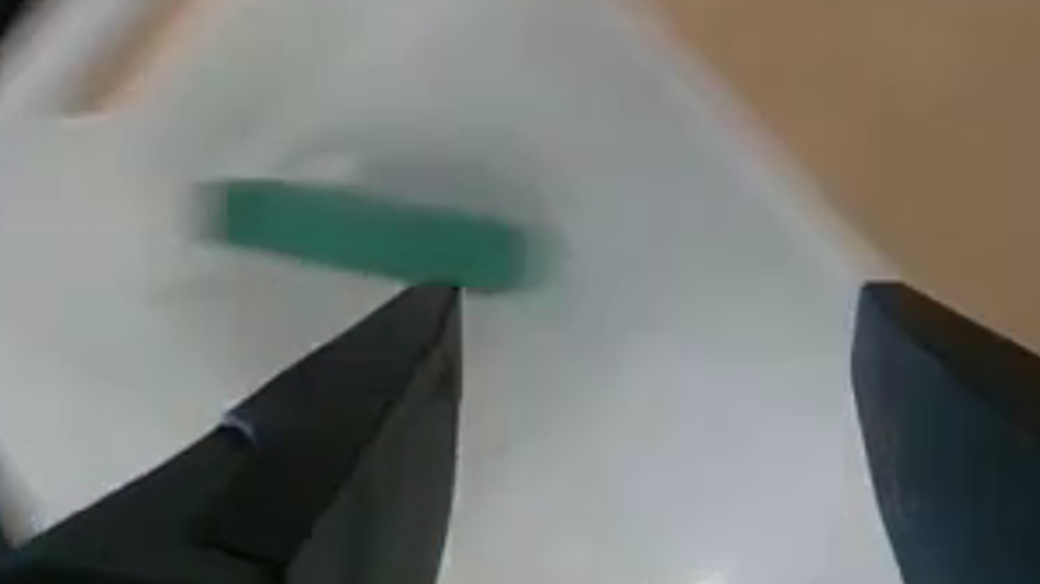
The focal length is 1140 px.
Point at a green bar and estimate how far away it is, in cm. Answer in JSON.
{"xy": [376, 232], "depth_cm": 24.5}
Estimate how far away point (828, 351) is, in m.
0.232
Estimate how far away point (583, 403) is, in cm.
24.9
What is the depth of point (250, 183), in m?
0.252
